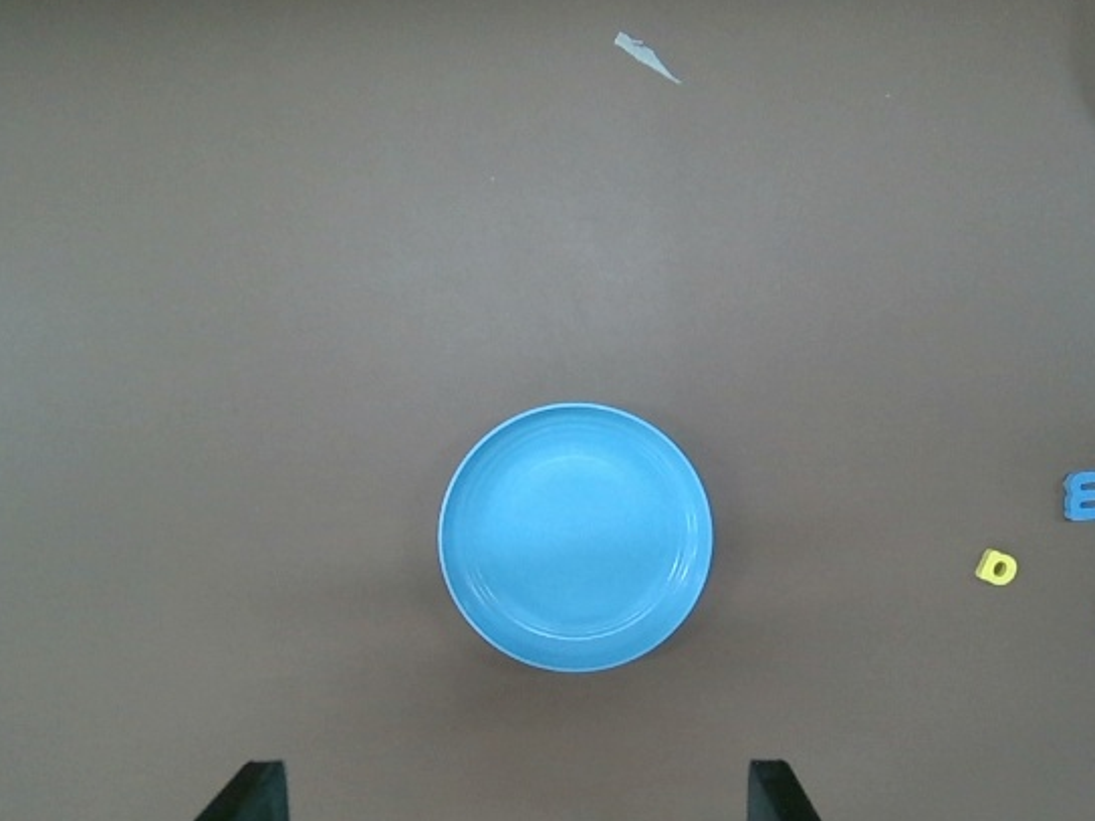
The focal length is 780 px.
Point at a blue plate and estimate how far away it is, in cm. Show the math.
Pixel: (573, 533)
Edges: (438, 537), (710, 537)
Apparent size = 710 - 438 = 272 px
Actual size ~ 19.6 cm
Depth = focal length * actual size / apparent size = 780 * 19.6 / 272 = 56.2 cm
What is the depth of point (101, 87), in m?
0.549
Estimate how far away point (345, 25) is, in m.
0.545
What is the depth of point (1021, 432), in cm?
58.0
